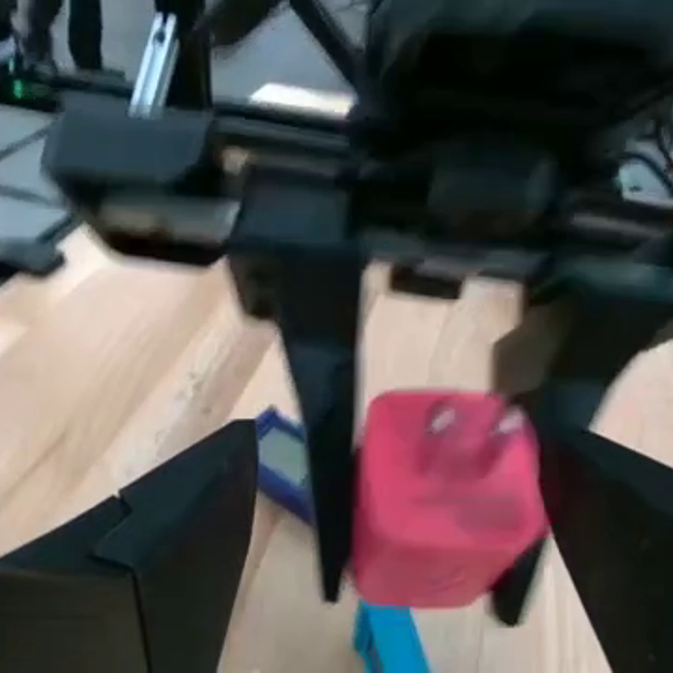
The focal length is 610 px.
In the left-right direction, the pink plug cube is displaced from the claw by 0.9 centimeters to the right.
Looking through the camera, the pink plug cube is about 10.5 centimeters away.
